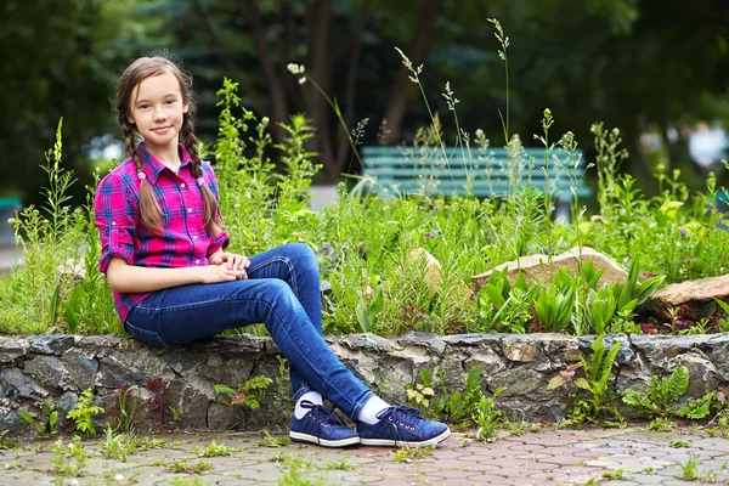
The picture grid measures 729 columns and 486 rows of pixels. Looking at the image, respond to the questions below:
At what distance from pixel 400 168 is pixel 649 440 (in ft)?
30.3

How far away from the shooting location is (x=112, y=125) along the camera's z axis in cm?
2122

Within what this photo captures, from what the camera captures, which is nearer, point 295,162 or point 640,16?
point 295,162

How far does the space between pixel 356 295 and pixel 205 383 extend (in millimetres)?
790

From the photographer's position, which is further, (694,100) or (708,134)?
(708,134)

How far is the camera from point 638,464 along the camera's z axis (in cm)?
381

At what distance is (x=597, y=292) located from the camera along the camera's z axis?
194 inches

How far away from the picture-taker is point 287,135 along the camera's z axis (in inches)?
669

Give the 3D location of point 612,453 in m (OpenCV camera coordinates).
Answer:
(0.93, 0.79, 4.00)

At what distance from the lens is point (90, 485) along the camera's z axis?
11.7 ft

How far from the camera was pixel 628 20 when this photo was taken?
18672 mm

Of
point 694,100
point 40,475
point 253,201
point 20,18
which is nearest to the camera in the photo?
point 40,475

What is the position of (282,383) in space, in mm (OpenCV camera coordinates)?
(-351, 600, 4562)

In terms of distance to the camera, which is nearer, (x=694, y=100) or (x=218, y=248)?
(x=218, y=248)

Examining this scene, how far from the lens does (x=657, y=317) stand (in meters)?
5.14

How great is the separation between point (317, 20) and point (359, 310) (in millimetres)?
11916

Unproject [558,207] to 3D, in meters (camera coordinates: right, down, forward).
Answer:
(2.75, -0.51, 15.15)

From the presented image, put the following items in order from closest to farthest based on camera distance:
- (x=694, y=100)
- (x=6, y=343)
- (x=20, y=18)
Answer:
1. (x=6, y=343)
2. (x=20, y=18)
3. (x=694, y=100)

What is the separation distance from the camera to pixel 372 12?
59.1 ft

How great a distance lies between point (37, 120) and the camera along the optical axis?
70.3ft

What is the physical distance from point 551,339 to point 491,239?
52.4 inches

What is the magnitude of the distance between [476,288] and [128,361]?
1.67 meters

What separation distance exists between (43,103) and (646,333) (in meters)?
17.5
